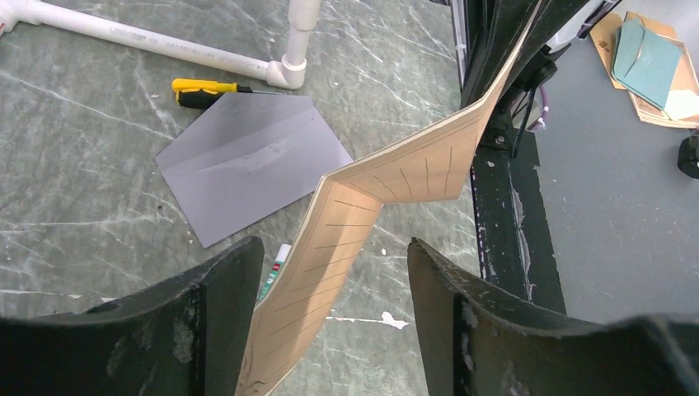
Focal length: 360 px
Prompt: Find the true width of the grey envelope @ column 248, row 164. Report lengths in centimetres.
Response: 15

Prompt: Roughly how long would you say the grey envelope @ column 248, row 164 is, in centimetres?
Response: 22

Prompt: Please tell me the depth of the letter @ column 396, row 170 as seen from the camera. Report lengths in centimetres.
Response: 15

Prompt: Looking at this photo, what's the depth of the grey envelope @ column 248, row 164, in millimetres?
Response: 448

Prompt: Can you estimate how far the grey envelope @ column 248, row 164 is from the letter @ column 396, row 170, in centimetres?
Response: 33

